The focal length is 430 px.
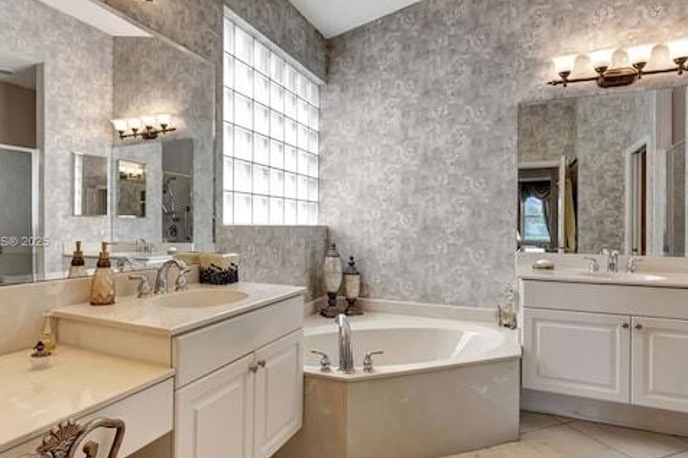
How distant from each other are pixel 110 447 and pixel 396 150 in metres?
2.75

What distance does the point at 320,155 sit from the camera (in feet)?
11.8

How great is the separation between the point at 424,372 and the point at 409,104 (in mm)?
1996

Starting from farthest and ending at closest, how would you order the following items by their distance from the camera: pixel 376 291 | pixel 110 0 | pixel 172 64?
pixel 376 291
pixel 172 64
pixel 110 0

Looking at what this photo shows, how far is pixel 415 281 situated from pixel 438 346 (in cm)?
53

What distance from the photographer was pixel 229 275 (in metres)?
2.08

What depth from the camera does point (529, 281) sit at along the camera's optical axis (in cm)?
244

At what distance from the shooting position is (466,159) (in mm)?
3095

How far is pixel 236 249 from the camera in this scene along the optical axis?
2.50m

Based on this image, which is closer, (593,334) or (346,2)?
(593,334)

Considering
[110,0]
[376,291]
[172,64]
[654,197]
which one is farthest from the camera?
[376,291]

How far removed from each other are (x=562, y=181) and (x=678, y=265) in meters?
0.80

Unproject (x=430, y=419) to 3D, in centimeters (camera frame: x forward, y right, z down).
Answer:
(212, 42, 95)

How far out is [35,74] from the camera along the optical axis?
136cm

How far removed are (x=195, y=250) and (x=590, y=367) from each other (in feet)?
7.09

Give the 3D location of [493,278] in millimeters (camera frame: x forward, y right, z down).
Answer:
(3026, 1033, 344)

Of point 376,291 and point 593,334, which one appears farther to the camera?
point 376,291

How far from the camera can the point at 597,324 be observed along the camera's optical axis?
231 centimetres

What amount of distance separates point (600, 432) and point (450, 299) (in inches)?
45.6

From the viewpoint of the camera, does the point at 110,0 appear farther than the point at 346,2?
No

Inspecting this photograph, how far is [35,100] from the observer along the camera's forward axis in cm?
135

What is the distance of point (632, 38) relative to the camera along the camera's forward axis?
2.73m

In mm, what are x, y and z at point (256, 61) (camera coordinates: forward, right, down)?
(2826, -575, -1091)
